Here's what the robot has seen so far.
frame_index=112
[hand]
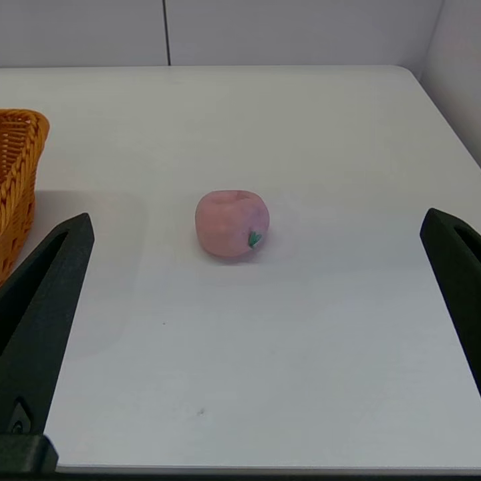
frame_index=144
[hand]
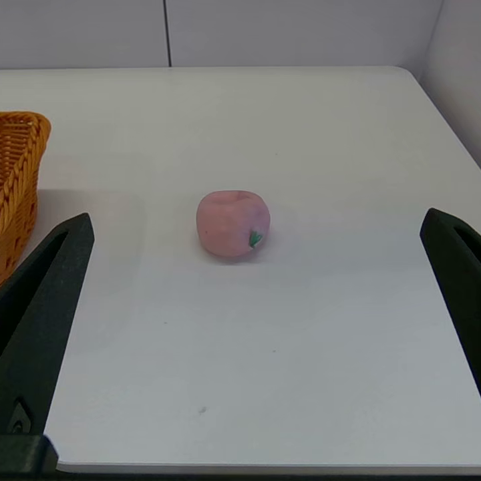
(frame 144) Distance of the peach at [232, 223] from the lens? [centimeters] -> 36.1 cm
